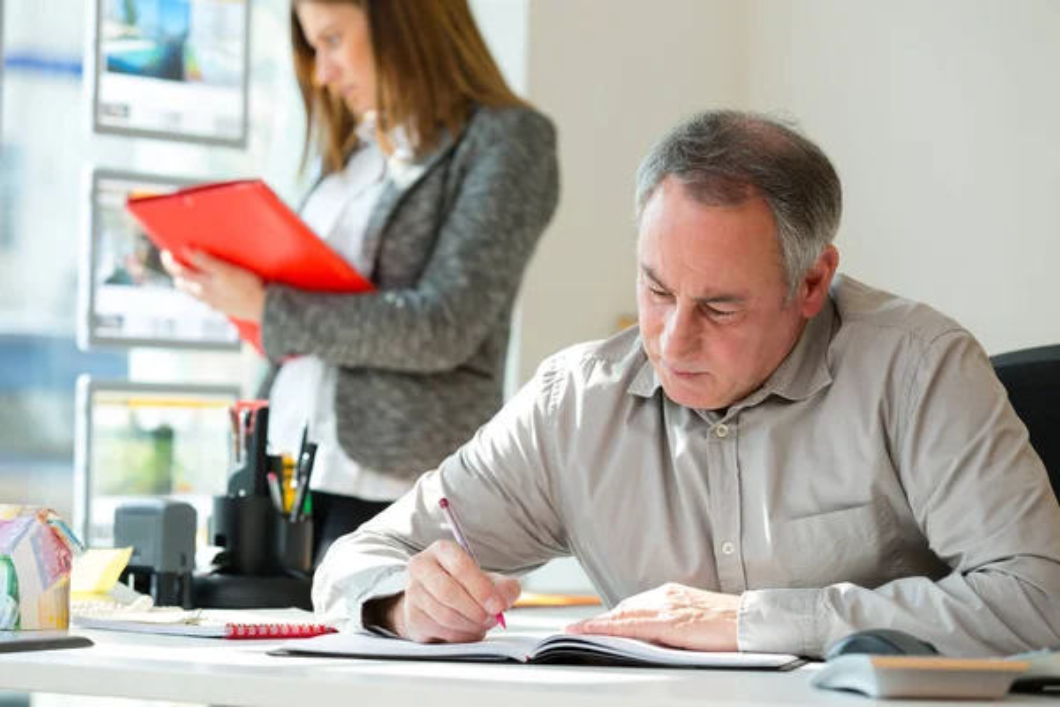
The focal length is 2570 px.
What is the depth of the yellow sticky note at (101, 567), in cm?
278.9
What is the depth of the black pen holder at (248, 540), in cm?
286.3
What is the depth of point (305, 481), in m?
2.899
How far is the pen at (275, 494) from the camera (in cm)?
290.0
